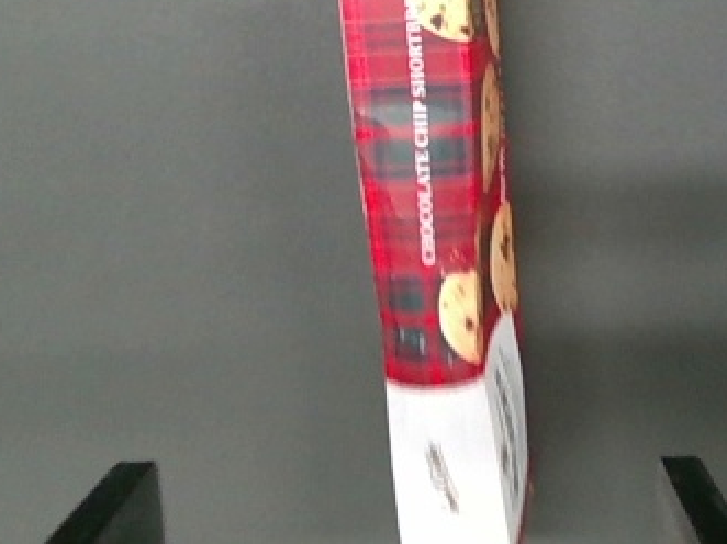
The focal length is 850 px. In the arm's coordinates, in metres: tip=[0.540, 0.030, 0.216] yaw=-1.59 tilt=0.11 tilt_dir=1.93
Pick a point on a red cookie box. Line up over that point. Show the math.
Red cookie box: pixel (442, 290)
Going straight down, the gripper lands at: (461, 275)
Gap right in the image ≈ -0.006 m
Gap up in the image ≈ -0.005 m
Image right, in the arm's axes = (cos(yaw), sin(yaw)) = (cos(-1.59), sin(-1.59)) = (-0.019, -1.000)
Image up, in the arm's axes = (-sin(yaw), cos(yaw)) = (1.000, -0.019)
Move = gap right · image right + gap up · image up = -0.006 · (-0.019, -1.000) + (-0.005) · (1.000, -0.019) = (-0.005, 0.006) m
Target = tip + move = (0.540, 0.030) + (-0.005, 0.006) = (0.535, 0.036) m
Length of the move = √((-0.005)² + 0.006²) = 0.008 m
Lined up to begin with (within 0.02 m)? 0.008 < 0.02, so yes
